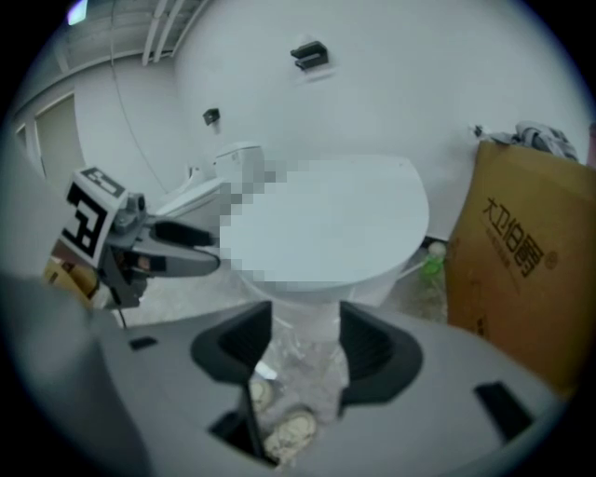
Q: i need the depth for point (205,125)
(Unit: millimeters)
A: 1199
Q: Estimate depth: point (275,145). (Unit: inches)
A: 36.2
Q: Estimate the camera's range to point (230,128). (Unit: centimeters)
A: 103.6
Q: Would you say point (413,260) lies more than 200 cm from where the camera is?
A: no
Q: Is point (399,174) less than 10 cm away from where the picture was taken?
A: no
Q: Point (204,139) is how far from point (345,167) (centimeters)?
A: 191.5
